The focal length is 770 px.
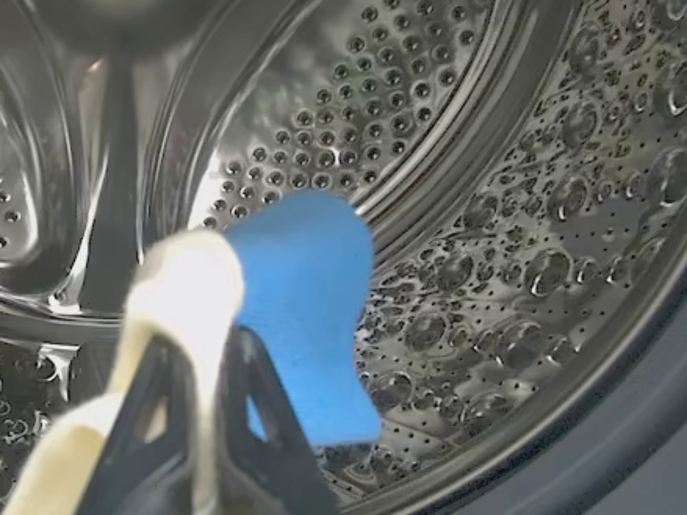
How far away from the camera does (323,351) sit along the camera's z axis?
0.129 metres

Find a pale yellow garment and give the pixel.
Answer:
(180, 296)

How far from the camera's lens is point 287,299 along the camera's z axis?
4.79 inches

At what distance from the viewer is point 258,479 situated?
8.0cm

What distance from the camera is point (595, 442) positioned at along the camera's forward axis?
0.723 ft

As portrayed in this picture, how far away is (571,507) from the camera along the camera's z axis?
0.726 feet

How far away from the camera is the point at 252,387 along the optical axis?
96 millimetres

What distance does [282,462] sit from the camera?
0.270 feet
